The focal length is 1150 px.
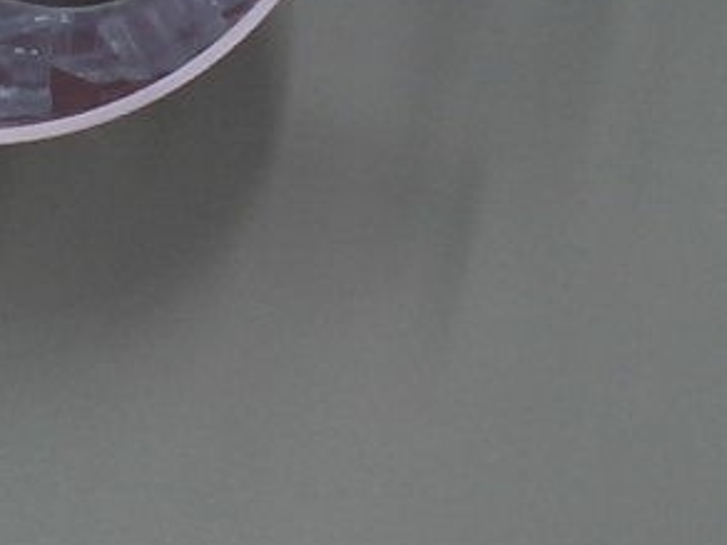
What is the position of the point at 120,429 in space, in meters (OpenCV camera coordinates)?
(-0.079, 0.051, 0.369)

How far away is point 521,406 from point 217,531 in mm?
111

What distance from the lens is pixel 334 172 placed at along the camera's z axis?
0.389m

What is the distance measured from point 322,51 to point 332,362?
0.339 ft

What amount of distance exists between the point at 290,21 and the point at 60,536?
18.6 cm

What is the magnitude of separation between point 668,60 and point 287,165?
0.135m

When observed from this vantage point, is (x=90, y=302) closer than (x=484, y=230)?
Yes

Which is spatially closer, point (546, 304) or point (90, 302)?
point (90, 302)

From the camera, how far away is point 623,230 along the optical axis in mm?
409

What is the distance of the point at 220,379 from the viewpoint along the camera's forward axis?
1.238 feet

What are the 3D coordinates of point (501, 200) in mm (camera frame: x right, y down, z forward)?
(46, -24, 401)

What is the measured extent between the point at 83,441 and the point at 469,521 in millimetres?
133

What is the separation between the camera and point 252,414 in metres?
0.379

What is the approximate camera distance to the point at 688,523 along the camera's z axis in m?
0.408

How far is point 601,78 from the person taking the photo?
41.0 centimetres

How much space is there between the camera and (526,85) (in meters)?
0.404

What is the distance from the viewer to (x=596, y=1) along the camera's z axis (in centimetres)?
41.1

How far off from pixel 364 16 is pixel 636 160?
0.104 meters

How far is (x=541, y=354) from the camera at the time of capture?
40.1cm

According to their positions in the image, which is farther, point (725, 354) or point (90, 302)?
point (725, 354)

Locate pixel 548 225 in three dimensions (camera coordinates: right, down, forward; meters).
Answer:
(0.062, -0.015, 0.404)
